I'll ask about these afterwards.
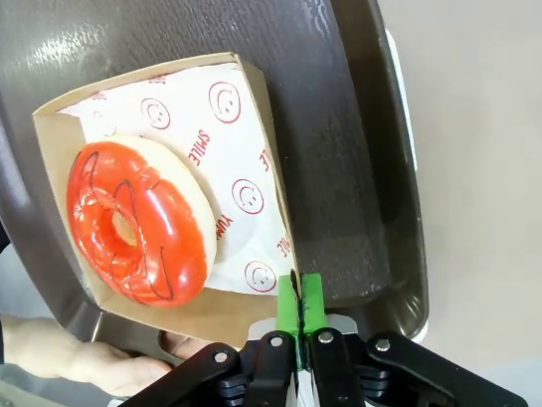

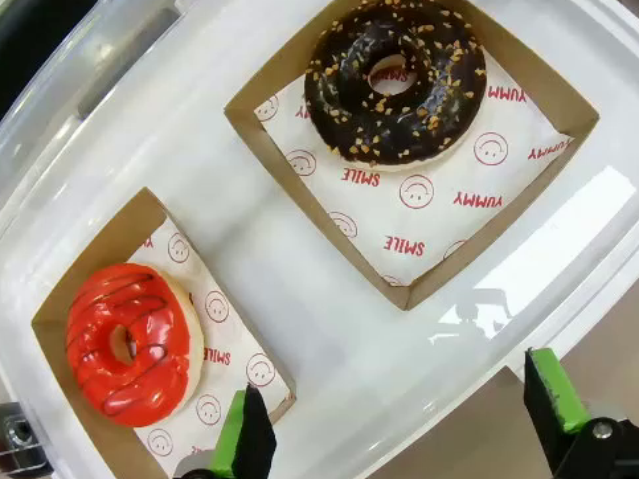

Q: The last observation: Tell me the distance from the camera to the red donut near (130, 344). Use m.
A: The camera is 0.262 metres from the red donut near (130, 344).
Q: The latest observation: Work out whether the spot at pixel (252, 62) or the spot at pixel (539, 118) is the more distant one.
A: The farther one is the spot at pixel (252, 62).
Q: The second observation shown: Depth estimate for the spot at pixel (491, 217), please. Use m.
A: About 0.226 metres.
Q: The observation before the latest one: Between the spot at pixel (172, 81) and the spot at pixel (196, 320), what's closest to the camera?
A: Looks like the spot at pixel (172, 81).
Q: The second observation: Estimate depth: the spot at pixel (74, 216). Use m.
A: 0.303 metres or so.
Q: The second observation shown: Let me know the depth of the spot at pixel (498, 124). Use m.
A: Roughly 0.227 metres.
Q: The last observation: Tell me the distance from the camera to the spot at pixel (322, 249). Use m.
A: Roughly 0.251 metres from the viewpoint.
